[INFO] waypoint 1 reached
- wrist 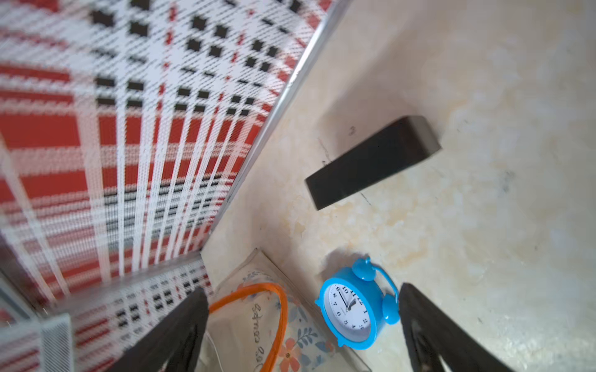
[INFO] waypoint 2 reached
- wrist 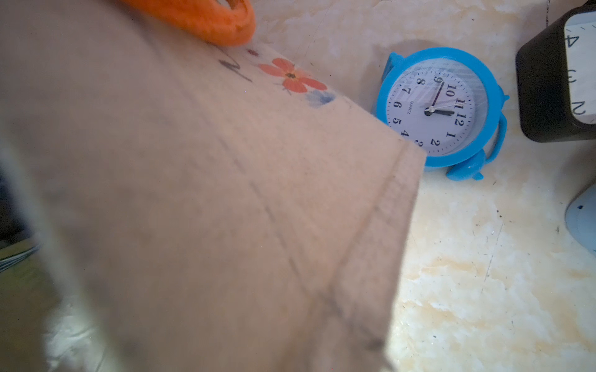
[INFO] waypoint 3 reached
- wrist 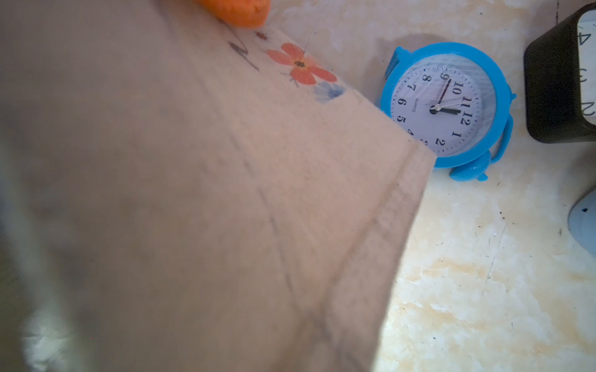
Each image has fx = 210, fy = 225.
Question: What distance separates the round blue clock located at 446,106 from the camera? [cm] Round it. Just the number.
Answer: 19

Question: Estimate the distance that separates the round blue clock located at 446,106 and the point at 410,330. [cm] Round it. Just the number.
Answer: 21

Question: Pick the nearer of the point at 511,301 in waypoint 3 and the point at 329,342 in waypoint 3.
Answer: point at 329,342 in waypoint 3

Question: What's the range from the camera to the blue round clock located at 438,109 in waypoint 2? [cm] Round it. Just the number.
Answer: 20

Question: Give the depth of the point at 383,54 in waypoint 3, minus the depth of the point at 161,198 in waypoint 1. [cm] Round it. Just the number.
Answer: -32

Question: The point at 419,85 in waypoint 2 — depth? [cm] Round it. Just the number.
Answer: 20

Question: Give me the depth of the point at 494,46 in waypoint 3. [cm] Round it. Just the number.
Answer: 21

